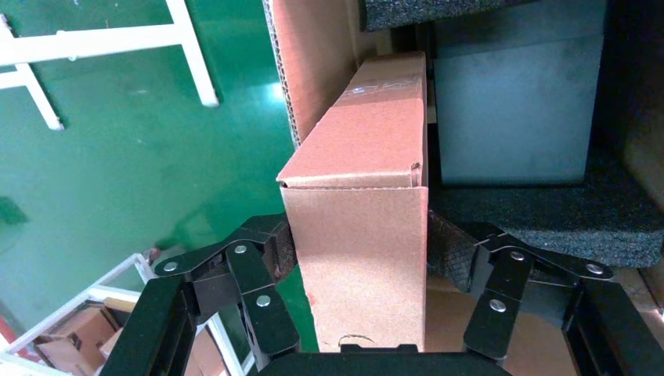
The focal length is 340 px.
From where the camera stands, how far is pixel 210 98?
1109mm

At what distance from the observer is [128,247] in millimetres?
1834

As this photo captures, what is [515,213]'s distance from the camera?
1.260 ft

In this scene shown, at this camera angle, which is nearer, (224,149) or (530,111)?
(530,111)

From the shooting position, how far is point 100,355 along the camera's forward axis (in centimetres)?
130.1

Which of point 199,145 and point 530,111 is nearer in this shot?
point 530,111

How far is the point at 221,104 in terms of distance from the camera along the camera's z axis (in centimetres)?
112.0

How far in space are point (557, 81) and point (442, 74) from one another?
12.1 cm

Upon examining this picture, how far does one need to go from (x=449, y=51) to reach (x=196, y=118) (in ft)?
3.32

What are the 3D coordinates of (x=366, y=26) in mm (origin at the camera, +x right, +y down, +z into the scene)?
(32, -158, 323)

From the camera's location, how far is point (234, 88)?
107.3 cm

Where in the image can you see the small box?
(361,226)

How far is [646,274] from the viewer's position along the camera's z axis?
0.37 meters

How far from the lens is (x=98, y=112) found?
133.0cm

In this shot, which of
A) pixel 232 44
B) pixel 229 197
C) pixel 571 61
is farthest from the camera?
pixel 229 197

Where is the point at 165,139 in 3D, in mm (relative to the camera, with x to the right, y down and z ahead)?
(-638, -200, 1294)

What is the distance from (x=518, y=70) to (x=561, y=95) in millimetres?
55

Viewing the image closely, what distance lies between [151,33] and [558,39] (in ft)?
3.10
